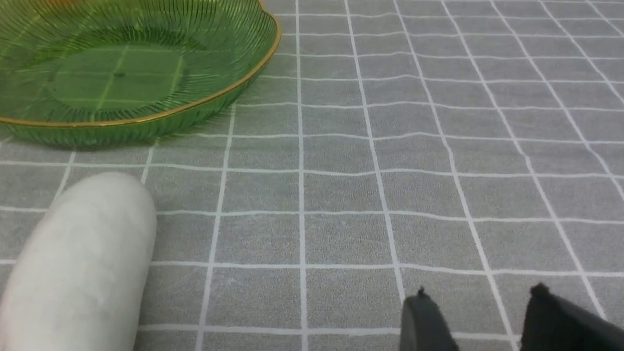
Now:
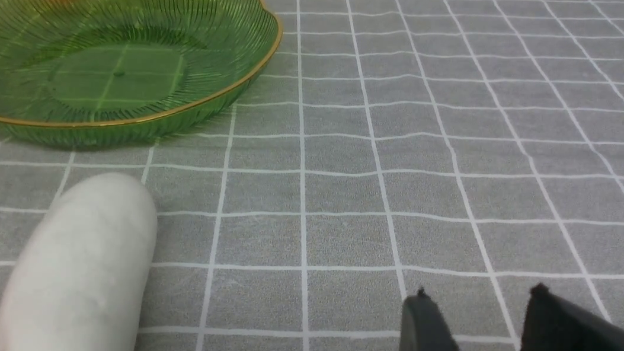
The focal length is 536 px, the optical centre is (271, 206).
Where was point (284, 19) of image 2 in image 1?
[283, 20]
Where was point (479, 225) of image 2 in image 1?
[476, 223]
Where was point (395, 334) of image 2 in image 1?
[393, 331]
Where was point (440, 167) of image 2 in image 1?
[437, 166]
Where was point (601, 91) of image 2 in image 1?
[598, 90]
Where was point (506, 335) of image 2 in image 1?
[503, 332]
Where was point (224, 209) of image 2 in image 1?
[224, 208]
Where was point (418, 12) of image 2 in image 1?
[416, 13]
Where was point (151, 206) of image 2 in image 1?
[150, 205]
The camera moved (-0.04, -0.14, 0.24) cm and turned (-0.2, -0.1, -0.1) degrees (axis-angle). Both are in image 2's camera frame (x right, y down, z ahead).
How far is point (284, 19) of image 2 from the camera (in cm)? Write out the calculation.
In image 1: (283, 20)
Lens distortion: small
Without the rotation = (283, 20) rotated by (0.2, 0.1, 0.1) degrees = (284, 18)
Shift in y = 18 - 19 = -1 px, too small to triangulate
Depth ≈ 48.3 cm
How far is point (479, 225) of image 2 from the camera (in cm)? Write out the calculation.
In image 1: (476, 223)
Lens distortion: small
Without the rotation = (476, 223) rotated by (0.2, 0.1, 0.1) degrees = (477, 221)
Shift in y = 221 - 225 = -4 px, too small to triangulate
Depth ≈ 29.5 cm
